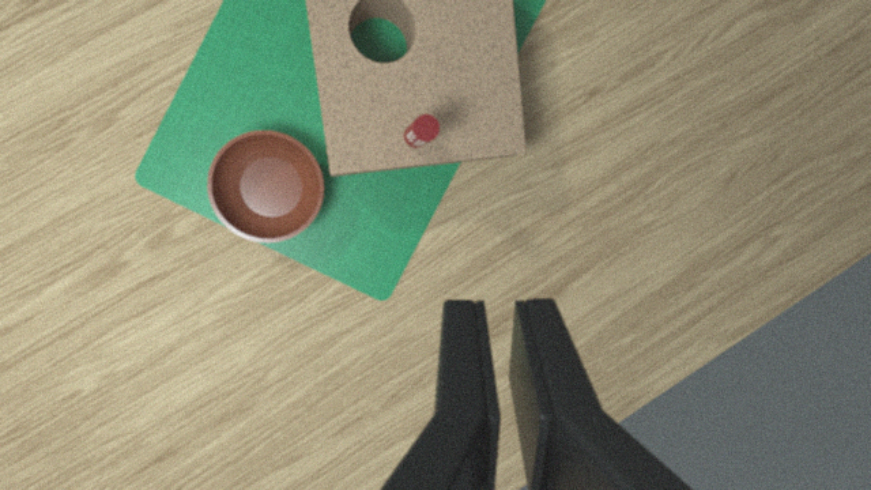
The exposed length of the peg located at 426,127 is 58 mm.
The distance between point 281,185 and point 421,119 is 166 mm.
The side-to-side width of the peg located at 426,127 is 20 mm.
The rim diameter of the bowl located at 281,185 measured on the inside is 88 mm.
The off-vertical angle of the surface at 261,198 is 90 deg.
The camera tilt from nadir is 12 deg.
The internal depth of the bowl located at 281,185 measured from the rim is 28 mm.
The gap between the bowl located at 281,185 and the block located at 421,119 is 8 mm.
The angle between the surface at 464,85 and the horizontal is 0 deg.
